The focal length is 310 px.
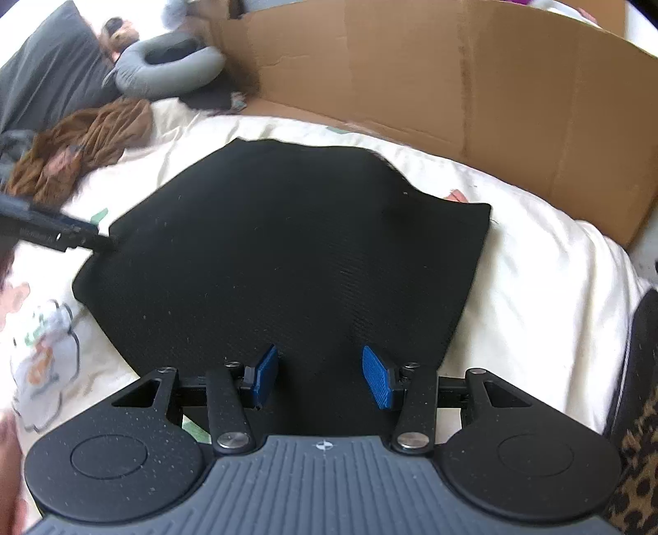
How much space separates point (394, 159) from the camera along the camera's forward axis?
1.102 feet

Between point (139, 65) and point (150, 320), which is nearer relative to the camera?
point (150, 320)

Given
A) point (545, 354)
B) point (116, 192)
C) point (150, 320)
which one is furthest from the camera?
point (116, 192)

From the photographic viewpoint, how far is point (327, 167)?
0.875ft

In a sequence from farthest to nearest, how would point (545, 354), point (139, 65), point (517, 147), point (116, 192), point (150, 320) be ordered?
1. point (139, 65)
2. point (116, 192)
3. point (517, 147)
4. point (150, 320)
5. point (545, 354)

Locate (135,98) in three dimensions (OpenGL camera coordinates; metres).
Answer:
(-0.421, 0.401, -0.485)

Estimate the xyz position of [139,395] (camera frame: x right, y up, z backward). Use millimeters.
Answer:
(-52, -32, -69)

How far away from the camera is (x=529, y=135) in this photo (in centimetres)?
23.3

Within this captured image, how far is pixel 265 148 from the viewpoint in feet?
1.03

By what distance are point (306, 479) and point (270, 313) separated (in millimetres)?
153

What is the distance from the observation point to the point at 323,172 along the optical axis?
26.3 cm

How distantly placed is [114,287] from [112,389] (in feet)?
0.31

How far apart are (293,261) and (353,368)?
9.3 cm

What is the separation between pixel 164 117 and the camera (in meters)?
0.47

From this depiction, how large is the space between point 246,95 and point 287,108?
19.1cm

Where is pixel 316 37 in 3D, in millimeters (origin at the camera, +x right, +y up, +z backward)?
(-16, 396, -382)

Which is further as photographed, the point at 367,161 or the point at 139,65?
the point at 139,65

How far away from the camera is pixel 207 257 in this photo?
0.23 m

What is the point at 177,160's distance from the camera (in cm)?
40.9

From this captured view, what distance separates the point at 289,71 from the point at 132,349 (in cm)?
55.0

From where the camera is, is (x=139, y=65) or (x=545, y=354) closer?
(x=545, y=354)

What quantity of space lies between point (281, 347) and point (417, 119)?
33.4cm

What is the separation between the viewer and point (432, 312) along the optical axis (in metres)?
0.18
